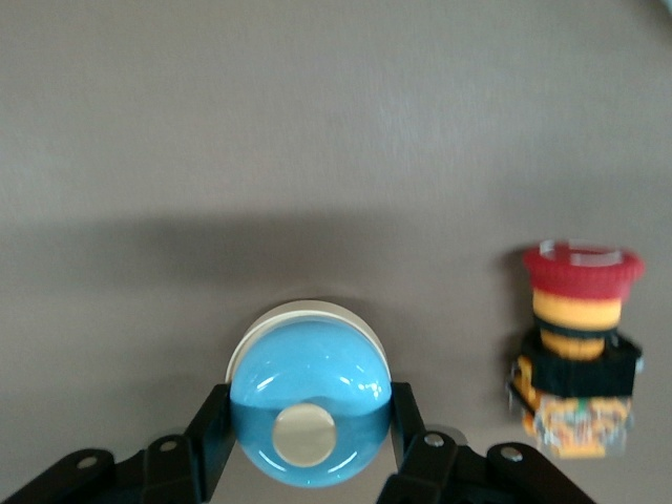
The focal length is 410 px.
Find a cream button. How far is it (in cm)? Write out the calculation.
Location: (305, 429)
Edge pixels: (272, 435), (335, 435)
Size in the image = 335 - 272 = 63 px
Physical size ≈ 1.8 cm
Distance from the camera = focal length · physical size / size in the image = 410 · 1.8 / 63 = 11.7 cm
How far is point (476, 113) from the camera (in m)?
0.153
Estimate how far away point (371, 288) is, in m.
0.163
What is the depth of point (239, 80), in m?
0.149
